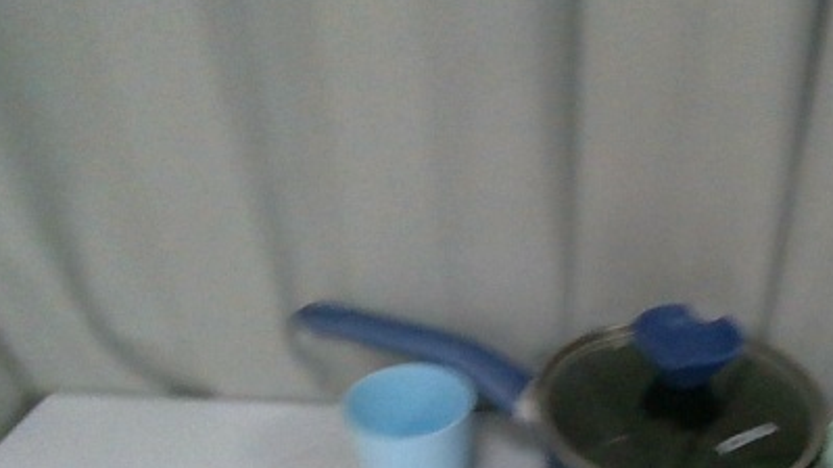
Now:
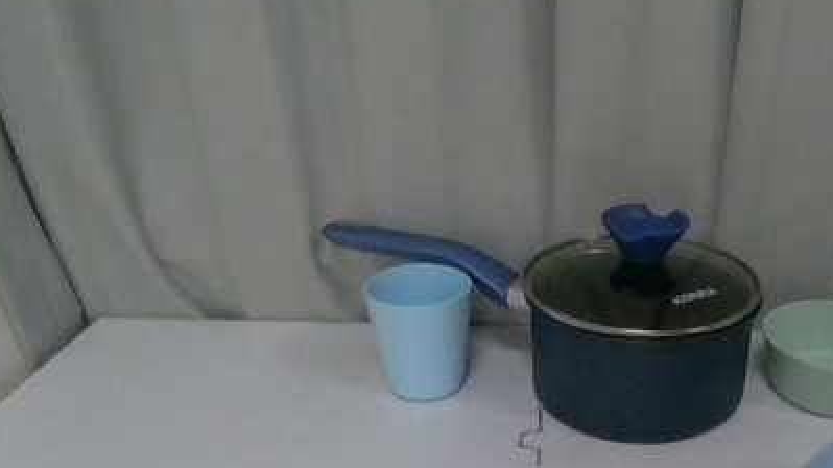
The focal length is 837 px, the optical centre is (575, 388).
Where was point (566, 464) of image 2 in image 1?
out of view
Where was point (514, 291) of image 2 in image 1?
[527, 401]
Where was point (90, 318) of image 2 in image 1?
[34, 398]
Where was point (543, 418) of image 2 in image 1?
out of view
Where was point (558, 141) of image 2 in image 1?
[581, 220]
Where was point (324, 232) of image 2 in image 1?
[300, 317]
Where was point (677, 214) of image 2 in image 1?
[725, 323]
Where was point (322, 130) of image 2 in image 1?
[292, 201]
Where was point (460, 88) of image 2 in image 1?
[460, 157]
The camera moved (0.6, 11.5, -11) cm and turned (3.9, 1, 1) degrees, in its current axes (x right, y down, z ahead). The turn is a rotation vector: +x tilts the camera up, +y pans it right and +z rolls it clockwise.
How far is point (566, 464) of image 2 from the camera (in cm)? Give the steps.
Same point in image 1: out of view, so can't triangulate
Depth by eye ~ 55.5 cm
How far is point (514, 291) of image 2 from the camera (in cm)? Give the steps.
Same point in image 1: (527, 401)
Lens distortion: small
Corrected for the turn = (527, 401) rotated by (-3.9, -1, -1) degrees = (513, 459)
Disparity in y = 459 - 291 = 168 px
Pixels from centre = 459 - 388 = 71 px
Depth = (focal length * move down - pixels from centre * move ahead) / disparity = (837 * 11.5 - 71 * (-11)) / 168 = (9625.5 - (-781)) / 168 = 10406.5 / 168 = 61.9 cm
